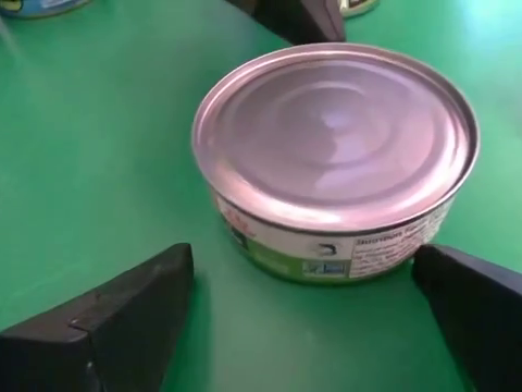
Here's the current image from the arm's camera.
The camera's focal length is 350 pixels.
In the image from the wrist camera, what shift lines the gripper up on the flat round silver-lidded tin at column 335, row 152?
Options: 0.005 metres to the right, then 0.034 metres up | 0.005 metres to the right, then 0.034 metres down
0.005 metres to the right, then 0.034 metres up
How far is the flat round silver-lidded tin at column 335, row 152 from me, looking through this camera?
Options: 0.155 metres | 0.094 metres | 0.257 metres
0.094 metres
